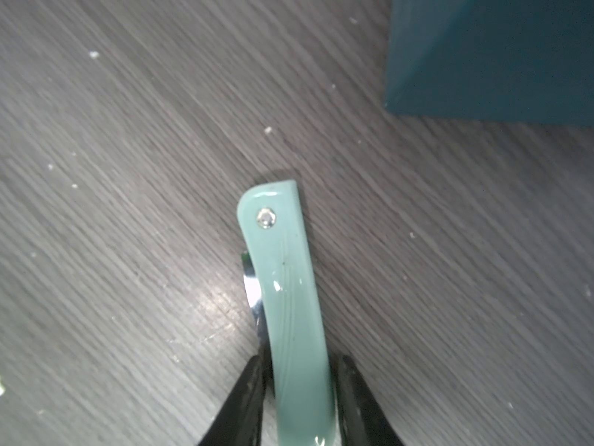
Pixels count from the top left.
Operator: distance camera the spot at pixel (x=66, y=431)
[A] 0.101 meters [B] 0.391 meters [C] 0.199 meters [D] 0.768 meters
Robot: [A] 0.101 meters
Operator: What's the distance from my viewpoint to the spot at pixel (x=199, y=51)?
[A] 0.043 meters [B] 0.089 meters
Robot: [B] 0.089 meters
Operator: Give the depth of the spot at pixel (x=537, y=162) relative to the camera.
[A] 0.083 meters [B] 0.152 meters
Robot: [A] 0.083 meters
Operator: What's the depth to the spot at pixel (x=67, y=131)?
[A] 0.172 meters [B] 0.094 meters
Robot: [B] 0.094 meters
